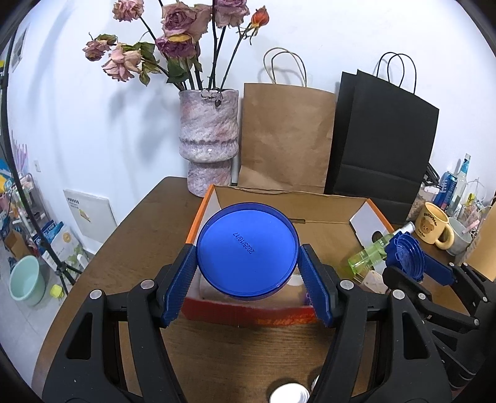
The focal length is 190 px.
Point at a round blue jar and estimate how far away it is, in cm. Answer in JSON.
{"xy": [248, 251], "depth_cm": 11.0}
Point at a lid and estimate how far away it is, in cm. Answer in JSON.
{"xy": [406, 254], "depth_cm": 12.4}
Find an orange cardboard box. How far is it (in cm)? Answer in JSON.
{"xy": [325, 210], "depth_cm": 36.2}
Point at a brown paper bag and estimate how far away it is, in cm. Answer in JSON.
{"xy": [285, 139], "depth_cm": 38.3}
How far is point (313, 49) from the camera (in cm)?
31.9
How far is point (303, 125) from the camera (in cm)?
36.4
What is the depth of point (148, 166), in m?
0.533
